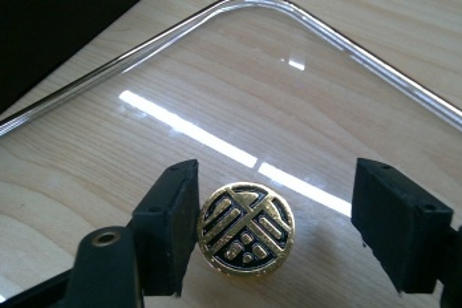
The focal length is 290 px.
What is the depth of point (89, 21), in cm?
17.3
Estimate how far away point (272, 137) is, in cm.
14.8
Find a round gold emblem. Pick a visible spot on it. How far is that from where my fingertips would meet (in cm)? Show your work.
Where the fingertips would meet: at (274, 176), depth: about 11.2 cm
Round gold emblem: at (244, 221), depth: about 10.4 cm
Forward = object depth - fingertip depth = 10.4 - 11.2 = -0.8 cm
Right of the fingertips: about -1.1 cm
Down from the fingertips: about 1.6 cm
Total distance = sqrt(forward^2 + right^2 + down^2) = sqrt((-0.8)^2 + (-1.1)^2 + 1.6^2) = 2.1 cm
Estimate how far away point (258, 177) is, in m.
0.138
